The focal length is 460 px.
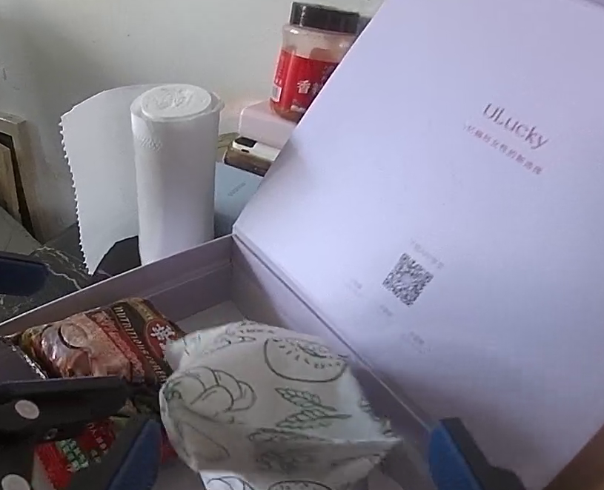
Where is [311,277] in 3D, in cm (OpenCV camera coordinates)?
(0.5, 1.7, 24.6)

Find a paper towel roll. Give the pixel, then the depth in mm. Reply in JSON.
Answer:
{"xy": [171, 166], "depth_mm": 263}

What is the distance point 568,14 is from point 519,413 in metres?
0.20

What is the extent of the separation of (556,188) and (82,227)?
290 mm

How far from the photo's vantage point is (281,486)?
14.7 cm

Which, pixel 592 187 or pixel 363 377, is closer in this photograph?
pixel 592 187

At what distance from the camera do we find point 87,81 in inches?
23.28

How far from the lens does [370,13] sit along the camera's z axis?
0.39 metres

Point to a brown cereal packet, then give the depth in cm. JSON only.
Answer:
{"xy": [97, 344], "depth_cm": 18.9}

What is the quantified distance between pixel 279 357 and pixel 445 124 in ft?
0.46

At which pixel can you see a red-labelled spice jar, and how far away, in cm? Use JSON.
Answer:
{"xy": [312, 55], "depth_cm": 37.4}

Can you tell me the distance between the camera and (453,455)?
0.312 ft

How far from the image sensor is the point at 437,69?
22.3 cm

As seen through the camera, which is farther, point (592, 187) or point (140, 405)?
point (140, 405)

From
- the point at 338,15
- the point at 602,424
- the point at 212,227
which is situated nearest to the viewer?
the point at 602,424

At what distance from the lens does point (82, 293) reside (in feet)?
0.75

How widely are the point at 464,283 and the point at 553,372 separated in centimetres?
5.7

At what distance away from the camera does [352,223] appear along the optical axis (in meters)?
0.24

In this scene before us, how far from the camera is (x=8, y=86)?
69.1 cm

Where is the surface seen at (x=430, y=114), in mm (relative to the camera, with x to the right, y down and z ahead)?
(66, -68, 221)
